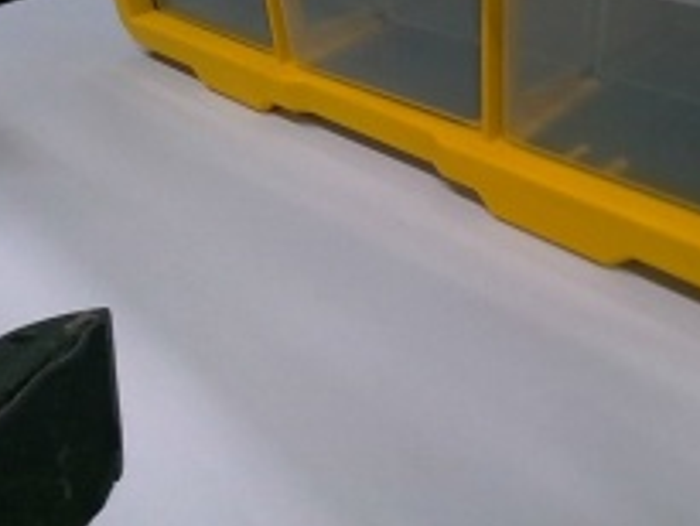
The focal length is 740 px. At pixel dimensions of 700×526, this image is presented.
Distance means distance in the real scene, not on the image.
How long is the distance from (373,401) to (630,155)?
0.11m

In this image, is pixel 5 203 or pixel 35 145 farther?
pixel 35 145

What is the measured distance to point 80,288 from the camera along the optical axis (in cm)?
27.2

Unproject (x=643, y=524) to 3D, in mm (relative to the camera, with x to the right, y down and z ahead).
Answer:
(70, 62, 170)

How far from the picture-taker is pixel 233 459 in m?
0.20

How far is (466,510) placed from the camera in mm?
180

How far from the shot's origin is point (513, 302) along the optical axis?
0.775ft

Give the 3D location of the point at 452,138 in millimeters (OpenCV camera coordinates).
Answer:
(38, -46, 276)

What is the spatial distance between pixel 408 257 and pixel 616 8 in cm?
10.4

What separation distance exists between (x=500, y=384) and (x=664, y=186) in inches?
3.23

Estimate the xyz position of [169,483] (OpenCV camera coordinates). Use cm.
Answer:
(-4.8, 5.9, 20.0)

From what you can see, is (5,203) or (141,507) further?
(5,203)

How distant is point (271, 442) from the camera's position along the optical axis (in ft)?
0.67

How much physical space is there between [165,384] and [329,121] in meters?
0.15

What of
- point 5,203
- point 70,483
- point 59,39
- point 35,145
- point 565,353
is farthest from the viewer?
point 59,39

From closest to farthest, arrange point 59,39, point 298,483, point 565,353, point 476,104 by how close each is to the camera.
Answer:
point 298,483 < point 565,353 < point 476,104 < point 59,39

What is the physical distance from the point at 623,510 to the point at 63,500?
0.458ft

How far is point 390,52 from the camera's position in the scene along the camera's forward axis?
0.29 meters

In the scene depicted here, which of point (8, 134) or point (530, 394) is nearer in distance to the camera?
point (530, 394)

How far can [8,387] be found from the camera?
0.07 m

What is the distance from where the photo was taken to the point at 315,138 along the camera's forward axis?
0.34 meters

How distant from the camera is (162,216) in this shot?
0.30 m

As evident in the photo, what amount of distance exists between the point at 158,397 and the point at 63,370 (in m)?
0.15
